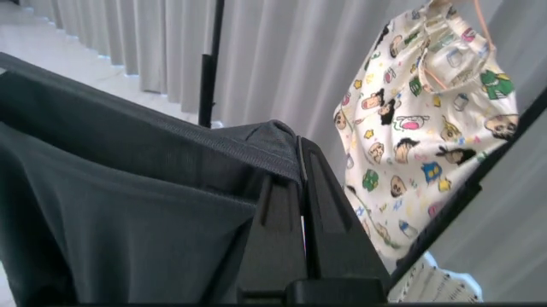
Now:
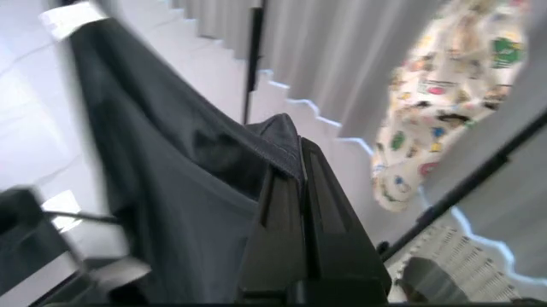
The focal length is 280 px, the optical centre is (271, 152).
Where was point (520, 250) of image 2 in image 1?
[484, 279]
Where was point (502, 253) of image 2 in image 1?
[469, 285]
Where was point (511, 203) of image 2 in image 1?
[468, 232]
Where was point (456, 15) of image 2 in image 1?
[409, 53]
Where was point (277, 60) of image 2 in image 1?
[227, 110]
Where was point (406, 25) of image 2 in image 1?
[349, 73]
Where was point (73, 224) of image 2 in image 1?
out of view
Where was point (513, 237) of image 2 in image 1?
[476, 266]
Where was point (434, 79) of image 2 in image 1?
[399, 113]
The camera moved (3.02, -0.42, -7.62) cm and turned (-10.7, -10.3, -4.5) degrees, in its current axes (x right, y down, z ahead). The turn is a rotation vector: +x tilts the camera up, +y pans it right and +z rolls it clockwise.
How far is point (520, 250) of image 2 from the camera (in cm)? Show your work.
Match in image 1: (484, 279)
Lens distortion: small
Without the rotation = (484, 279) rotated by (10.7, 10.3, 4.5) degrees = (545, 255)
Shift in x = 545 − 520 = 25 px
Pixels from centre = 545 − 271 = 274 px
Depth = (focal length × move right − pixels from centre × move ahead) / shift = (280 × 3.02 − 274 × (-7.62)) / 25 = (845.6 − (-2087.88)) / 25 = 2933.48 / 25 = 117.3 cm
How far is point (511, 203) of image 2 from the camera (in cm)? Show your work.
Match in image 1: (468, 232)
Lens distortion: small
Without the rotation = (468, 232) rotated by (10.7, 10.3, 4.5) degrees = (537, 204)
Shift in x = 537 − 511 = 26 px
Pixels from centre = 537 − 271 = 266 px
Depth = (focal length × move right − pixels from centre × move ahead) / shift = (280 × 3.02 − 266 × (-7.62)) / 26 = (845.6 − (-2026.92)) / 26 = 2872.52 / 26 = 110.5 cm
